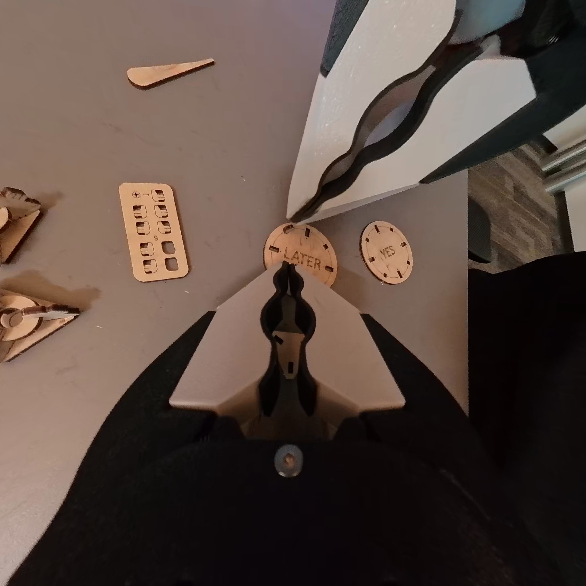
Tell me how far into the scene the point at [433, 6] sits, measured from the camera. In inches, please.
2.8
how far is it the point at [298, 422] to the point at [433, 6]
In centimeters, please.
17.4
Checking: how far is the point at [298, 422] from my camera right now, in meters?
0.139
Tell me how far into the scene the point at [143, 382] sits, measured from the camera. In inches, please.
2.8
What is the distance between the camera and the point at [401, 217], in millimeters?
215
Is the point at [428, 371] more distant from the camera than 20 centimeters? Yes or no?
No.
